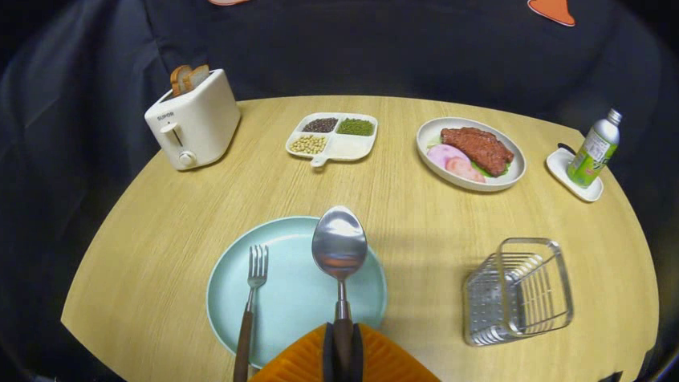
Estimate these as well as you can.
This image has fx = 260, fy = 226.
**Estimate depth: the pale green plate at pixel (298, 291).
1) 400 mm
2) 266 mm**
2) 266 mm

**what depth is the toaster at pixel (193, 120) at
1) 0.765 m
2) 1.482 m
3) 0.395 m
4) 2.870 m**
3) 0.395 m

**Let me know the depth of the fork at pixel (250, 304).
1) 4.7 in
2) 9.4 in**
2) 9.4 in

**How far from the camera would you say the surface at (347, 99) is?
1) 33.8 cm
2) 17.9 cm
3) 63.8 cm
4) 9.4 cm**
3) 63.8 cm

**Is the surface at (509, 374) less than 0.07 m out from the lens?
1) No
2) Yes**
1) No

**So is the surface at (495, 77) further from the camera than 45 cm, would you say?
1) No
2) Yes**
2) Yes

